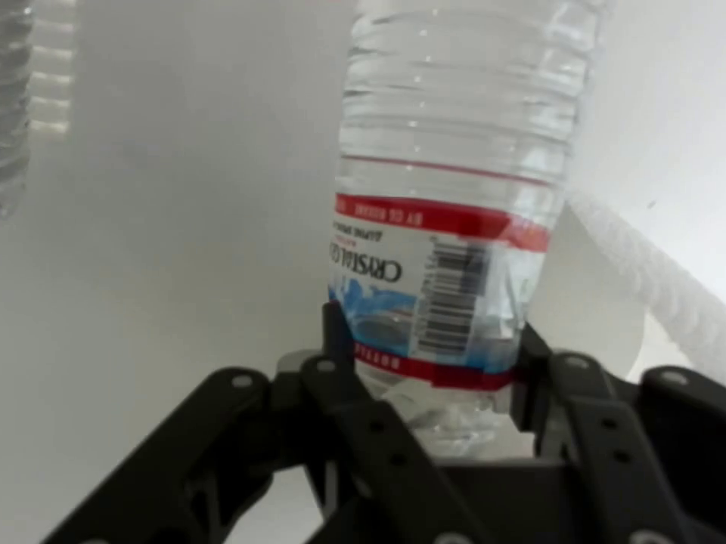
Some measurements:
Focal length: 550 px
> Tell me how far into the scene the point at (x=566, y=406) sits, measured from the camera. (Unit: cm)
10.6 centimeters
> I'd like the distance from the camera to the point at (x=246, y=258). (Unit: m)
0.261 meters
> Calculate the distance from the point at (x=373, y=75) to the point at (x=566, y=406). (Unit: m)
0.084 meters
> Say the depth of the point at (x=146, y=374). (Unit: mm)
291 millimeters
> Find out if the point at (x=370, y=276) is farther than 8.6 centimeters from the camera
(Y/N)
Y
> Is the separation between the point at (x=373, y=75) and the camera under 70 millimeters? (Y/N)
N
